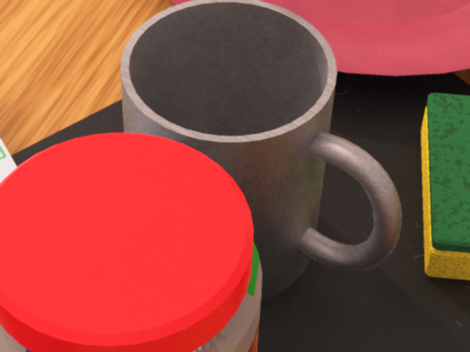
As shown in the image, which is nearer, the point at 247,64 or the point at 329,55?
the point at 329,55

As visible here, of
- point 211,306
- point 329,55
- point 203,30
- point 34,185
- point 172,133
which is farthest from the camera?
point 203,30

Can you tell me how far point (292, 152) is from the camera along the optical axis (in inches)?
15.34

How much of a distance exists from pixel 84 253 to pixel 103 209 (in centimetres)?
1.4

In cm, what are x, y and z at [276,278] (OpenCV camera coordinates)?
(1.6, 4.0, 44.0)

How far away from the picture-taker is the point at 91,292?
0.264 meters

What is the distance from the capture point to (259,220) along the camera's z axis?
0.408m

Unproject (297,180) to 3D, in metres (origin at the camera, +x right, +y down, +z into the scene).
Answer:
(0.022, 0.001, 0.404)

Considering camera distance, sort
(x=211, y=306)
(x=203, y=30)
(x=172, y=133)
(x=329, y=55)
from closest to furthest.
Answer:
(x=211, y=306) → (x=172, y=133) → (x=329, y=55) → (x=203, y=30)

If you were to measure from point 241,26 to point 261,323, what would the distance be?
0.377 feet

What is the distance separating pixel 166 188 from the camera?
287mm

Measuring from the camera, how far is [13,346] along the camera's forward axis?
0.897 feet

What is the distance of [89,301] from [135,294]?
1.1 centimetres

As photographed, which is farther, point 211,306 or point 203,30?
point 203,30

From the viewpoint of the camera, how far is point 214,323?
26.8 cm

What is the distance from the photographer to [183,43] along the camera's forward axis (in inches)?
17.10

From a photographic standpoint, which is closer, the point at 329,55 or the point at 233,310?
the point at 233,310

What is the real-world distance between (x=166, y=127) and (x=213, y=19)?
69 millimetres

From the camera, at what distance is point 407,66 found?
51.6 cm

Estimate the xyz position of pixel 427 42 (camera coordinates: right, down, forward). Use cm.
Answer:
(9.2, -6.4, 53.9)

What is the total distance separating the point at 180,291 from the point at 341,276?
7.88 inches

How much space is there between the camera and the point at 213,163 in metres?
0.293

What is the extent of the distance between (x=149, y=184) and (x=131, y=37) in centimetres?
13.4
